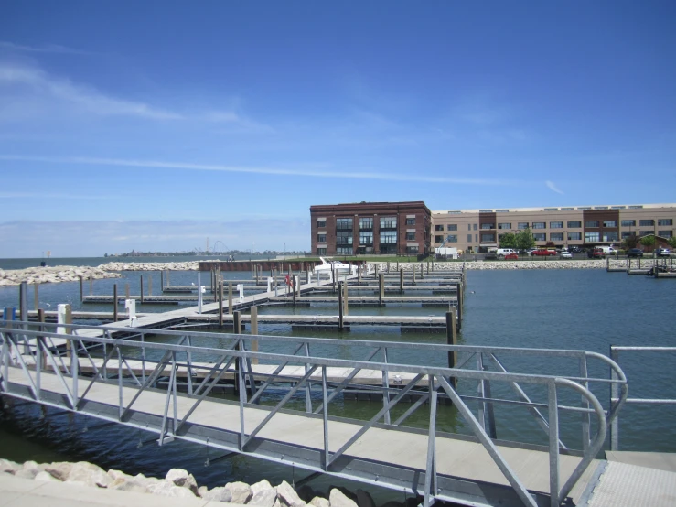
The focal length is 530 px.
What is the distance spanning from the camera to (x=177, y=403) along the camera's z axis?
34.5ft

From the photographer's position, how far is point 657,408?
43.9 ft

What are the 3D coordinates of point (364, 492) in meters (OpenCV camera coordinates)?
(0.43, 3.85, 8.59)

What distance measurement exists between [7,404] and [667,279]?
63.3m

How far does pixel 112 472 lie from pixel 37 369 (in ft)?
11.8

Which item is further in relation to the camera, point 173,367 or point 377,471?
point 173,367

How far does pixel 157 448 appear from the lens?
11469 millimetres

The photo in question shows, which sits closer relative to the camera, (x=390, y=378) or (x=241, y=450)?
(x=241, y=450)

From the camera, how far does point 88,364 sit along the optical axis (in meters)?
15.9

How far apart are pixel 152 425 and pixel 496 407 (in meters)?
9.04

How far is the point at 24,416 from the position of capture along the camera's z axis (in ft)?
44.9

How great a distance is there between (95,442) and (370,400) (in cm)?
696

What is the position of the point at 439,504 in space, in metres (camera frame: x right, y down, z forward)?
(1.41, 3.48, 7.39)

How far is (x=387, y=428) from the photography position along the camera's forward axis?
27.8 feet

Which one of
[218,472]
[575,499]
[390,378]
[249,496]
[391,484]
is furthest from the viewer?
[390,378]

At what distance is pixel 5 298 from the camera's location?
55906mm

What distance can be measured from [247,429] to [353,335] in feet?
58.2

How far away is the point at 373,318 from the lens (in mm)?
25688

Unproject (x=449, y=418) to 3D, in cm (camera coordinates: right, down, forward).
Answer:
(282, 417, 1348)

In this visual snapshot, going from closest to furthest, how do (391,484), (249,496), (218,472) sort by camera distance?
1. (391,484)
2. (249,496)
3. (218,472)

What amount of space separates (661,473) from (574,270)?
7859 centimetres

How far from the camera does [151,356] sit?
69.8 feet

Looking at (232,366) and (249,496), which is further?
(232,366)
